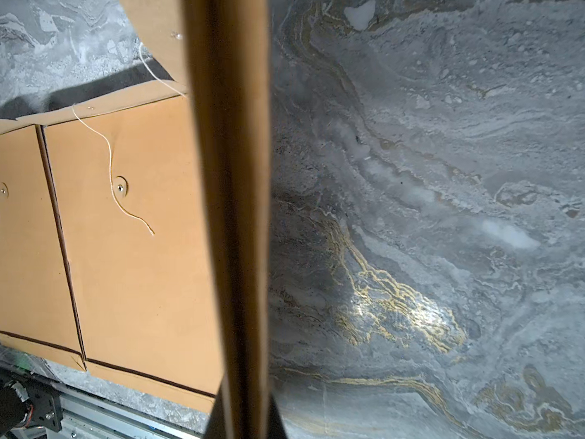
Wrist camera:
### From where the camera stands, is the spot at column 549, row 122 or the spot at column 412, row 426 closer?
the spot at column 549, row 122

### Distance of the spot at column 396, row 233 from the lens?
23.6 centimeters

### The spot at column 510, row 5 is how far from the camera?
19.4 centimeters

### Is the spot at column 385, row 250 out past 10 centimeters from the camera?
yes

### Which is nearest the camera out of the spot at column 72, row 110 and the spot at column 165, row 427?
the spot at column 72, row 110

